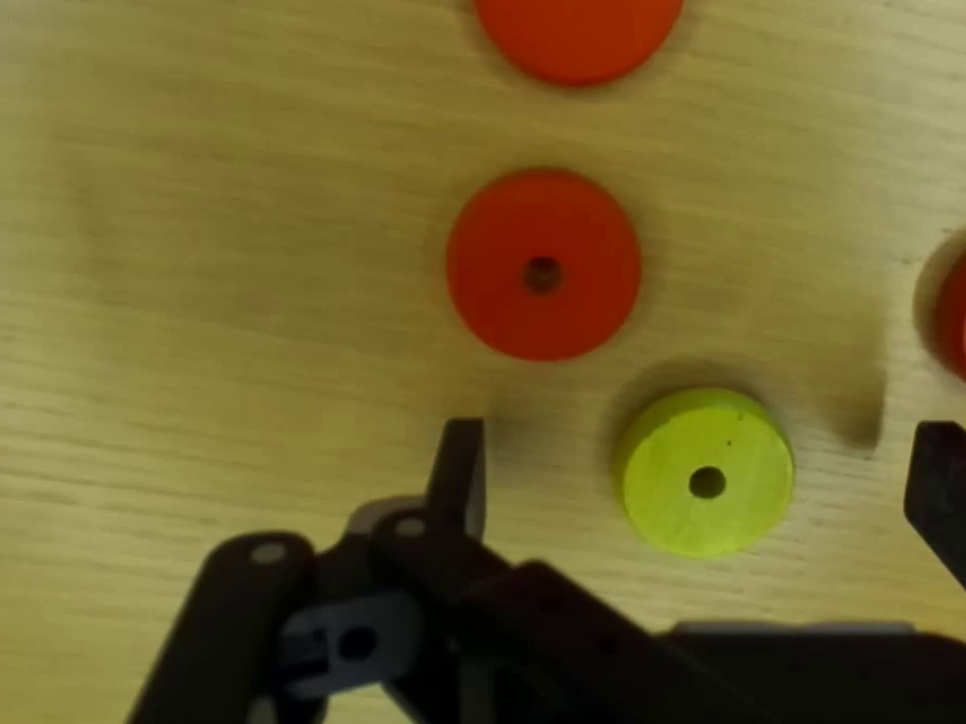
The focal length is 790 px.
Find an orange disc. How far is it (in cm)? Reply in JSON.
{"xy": [577, 2], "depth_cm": 13.2}
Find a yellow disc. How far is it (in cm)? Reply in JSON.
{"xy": [703, 460], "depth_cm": 16.2}
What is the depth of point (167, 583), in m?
0.178
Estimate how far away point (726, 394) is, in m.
0.163
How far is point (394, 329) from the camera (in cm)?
16.0
